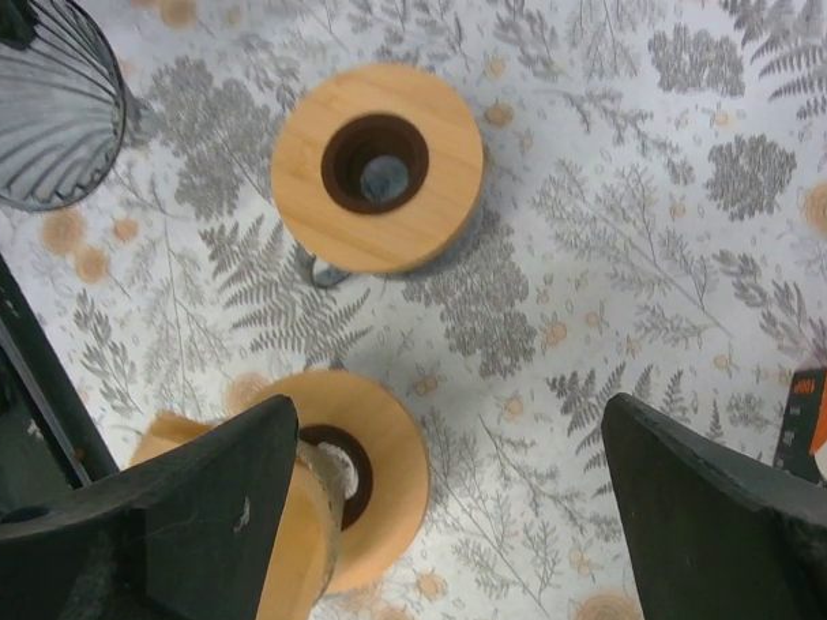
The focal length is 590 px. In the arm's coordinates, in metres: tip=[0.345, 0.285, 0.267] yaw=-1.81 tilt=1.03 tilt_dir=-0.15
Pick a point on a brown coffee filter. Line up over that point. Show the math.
Brown coffee filter: pixel (384, 109)
Spot straight below the gripper: (507, 417)
Offset right in the picture ≈ -0.059 m
Offset up in the picture ≈ 0.169 m
Picture right, in the arm's axes = (cos(yaw), sin(yaw)) = (cos(-1.81), sin(-1.81)) = (-0.237, -0.972)
Picture up, in the arm's axes = (-sin(yaw), cos(yaw)) = (0.972, -0.237)
Move = offset right · picture right + offset up · picture up = -0.059 · (-0.237, -0.972) + 0.169 · (0.972, -0.237) = (0.178, 0.017) m
Target = tip + move = (0.345, 0.285) + (0.178, 0.017) = (0.523, 0.302) m
Distance to move = √(0.178² + 0.017²) = 0.179 m
Lined up to begin with (within 0.02 m)? 0.179 ≥ 0.02, so no
